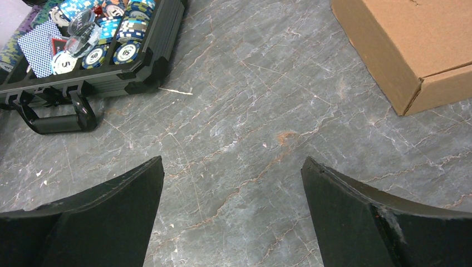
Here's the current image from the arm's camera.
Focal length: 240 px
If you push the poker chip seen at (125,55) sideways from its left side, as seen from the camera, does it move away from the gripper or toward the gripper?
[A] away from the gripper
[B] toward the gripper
B
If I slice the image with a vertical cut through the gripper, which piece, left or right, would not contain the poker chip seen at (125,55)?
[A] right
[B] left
A
